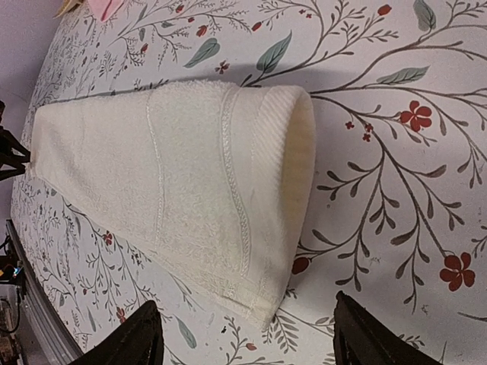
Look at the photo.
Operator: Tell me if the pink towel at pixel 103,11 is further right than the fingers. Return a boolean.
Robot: False
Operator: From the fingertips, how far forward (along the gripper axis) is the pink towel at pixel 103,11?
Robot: 32.2cm.
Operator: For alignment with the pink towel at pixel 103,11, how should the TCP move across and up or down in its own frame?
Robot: Left: 21.8cm and up: 19.7cm.
